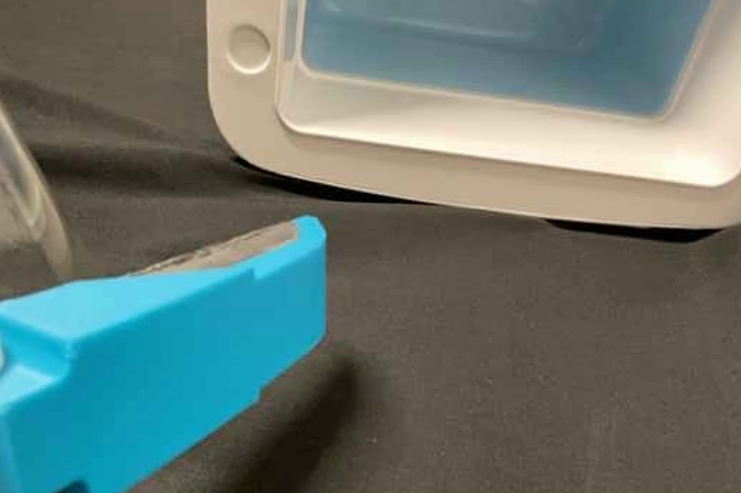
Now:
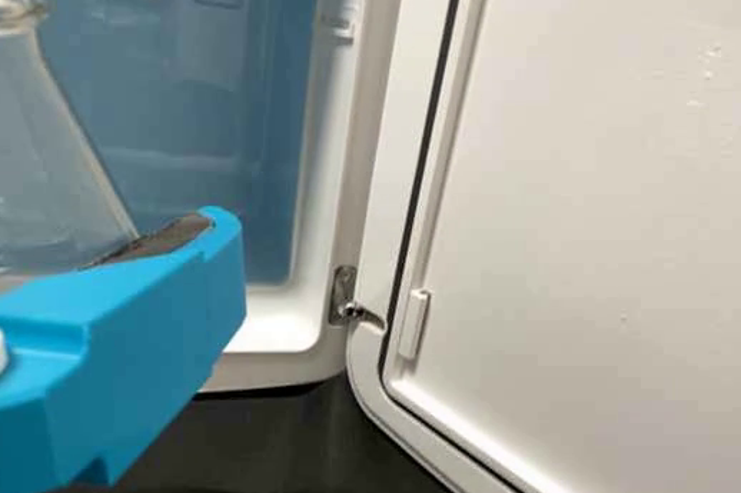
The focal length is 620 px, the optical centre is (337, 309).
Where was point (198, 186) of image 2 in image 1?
[534, 7]
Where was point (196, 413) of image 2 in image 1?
[580, 239]
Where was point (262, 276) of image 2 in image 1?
[625, 106]
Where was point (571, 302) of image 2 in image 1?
out of view
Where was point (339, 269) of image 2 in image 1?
out of view
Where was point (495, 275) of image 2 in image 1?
out of view
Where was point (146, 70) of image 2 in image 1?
out of view
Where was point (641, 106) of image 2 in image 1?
out of view
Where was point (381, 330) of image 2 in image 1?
out of view
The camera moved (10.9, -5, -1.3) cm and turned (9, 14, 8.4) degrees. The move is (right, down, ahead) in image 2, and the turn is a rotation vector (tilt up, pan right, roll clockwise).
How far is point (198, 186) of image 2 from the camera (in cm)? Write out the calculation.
Same point in image 1: (534, 7)
Lens distortion: small
Corrected for the turn = (534, 7) rotated by (-9, -14, -8.4) degrees = (335, 116)
Shift in x = 335 - 198 = 137 px
Pixels from centre = 335 - 337 = -2 px
Depth = (focal length * move right - pixels from centre * move ahead) / shift = (620 * 10.9 - (-2) * (-1.3)) / 137 = (6758 - 2.6) / 137 = 6755.4 / 137 = 49.3 cm
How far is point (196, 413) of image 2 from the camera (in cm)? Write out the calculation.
Same point in image 1: (580, 239)
Lens distortion: small
Corrected for the turn = (580, 239) rotated by (-9, -14, -8.4) degrees = (412, 316)
Shift in x = 412 - 196 = 216 px
Pixels from centre = 412 - 337 = 75 px
Depth = (focal length * move right - pixels from centre * move ahead) / shift = (620 * 10.9 - 75 * (-1.3)) / 216 = (6758 - (-97.5)) / 216 = 6855.5 / 216 = 31.7 cm
